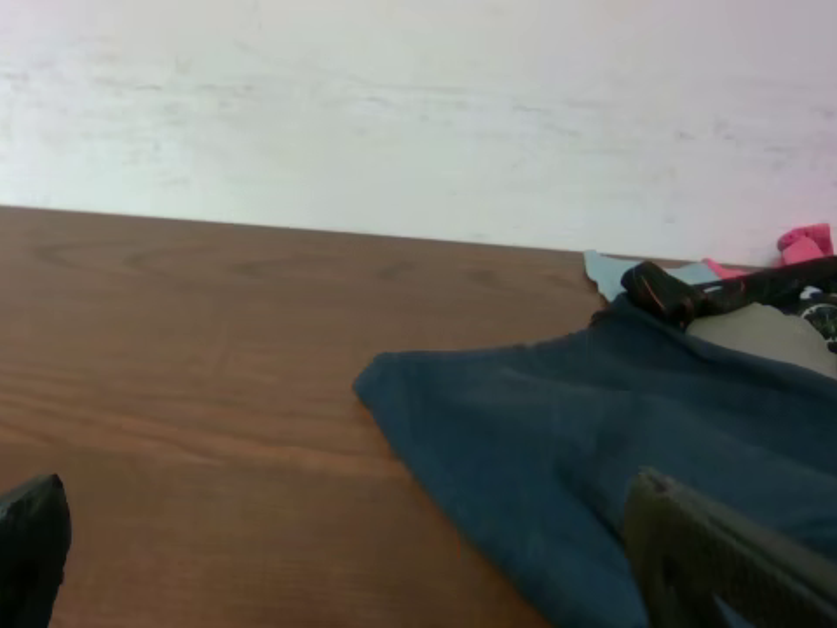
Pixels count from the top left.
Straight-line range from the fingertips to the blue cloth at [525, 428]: 0.256 metres.
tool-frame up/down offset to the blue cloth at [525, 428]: Down 0.125 metres.
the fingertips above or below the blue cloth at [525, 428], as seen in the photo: Below.
